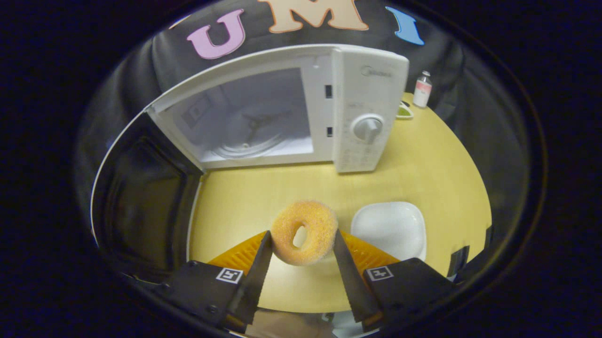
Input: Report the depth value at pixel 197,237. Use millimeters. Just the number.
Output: 248
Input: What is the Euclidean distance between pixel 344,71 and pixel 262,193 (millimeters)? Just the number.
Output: 273
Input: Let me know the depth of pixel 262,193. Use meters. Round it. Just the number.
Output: 0.29
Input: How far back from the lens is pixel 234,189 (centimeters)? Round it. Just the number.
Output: 31
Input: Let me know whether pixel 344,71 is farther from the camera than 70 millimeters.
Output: Yes
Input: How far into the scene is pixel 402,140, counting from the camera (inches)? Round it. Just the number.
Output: 13
